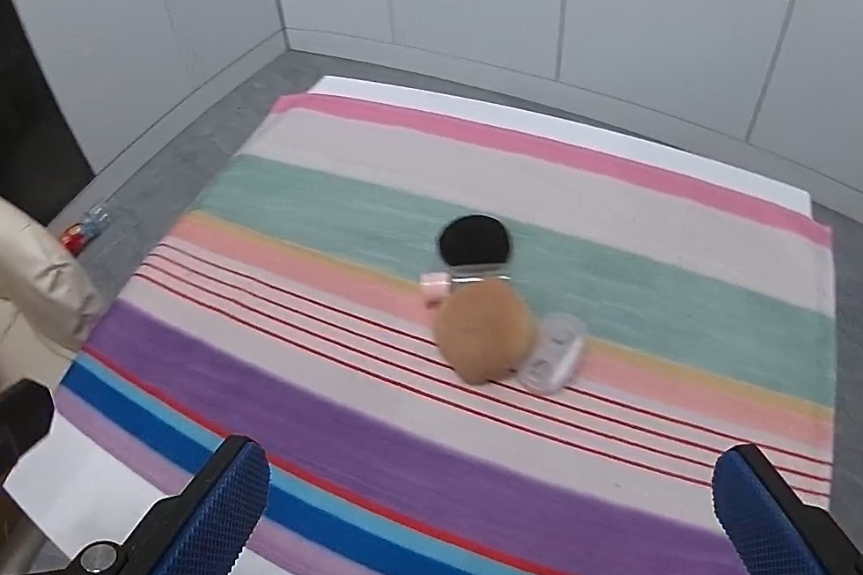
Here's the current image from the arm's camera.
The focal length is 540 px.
width check, the small brown toy vs 3 centimeters: is it wider
True or false?
True

Which lies at a shorter distance from the camera: the small brown toy or the striped cloth?
The striped cloth

